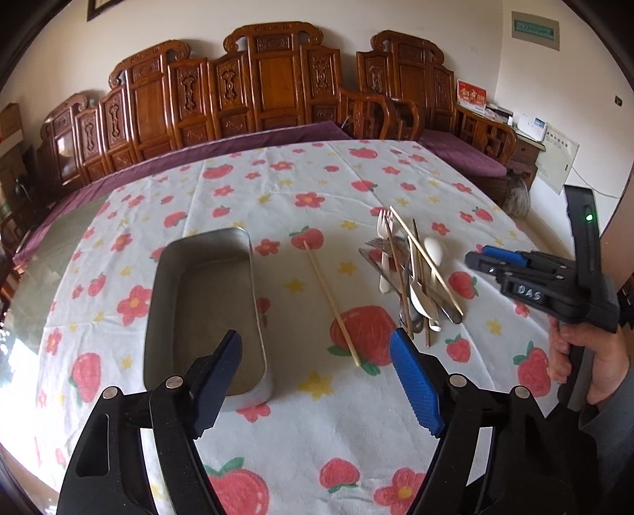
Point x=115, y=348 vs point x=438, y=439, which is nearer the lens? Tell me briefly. Of point x=115, y=348 and point x=438, y=439, nearest the camera position is point x=438, y=439.
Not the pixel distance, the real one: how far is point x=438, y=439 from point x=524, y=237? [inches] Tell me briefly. The Euclidean distance from point x=438, y=439 to point x=524, y=237 measures 18.0 inches.
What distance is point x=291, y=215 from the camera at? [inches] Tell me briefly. The camera is separated from point x=291, y=215 by 15.8 inches.
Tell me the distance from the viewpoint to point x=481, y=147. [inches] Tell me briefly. The range from the camera to point x=481, y=147 is 42.0 inches.
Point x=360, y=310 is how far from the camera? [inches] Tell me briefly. The z-distance from the camera to point x=360, y=310 is 11.0 inches.
